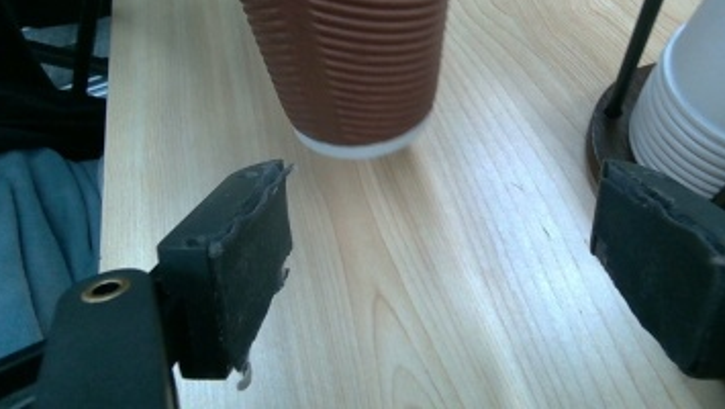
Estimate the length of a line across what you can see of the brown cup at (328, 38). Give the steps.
Actual size ≈ 6.1 cm
Opposite edges: (256, 38), (442, 38)
Size in the image = 442 - 256 = 186 px
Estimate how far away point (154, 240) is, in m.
0.222
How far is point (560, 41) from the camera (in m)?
0.260
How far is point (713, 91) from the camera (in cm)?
14.8
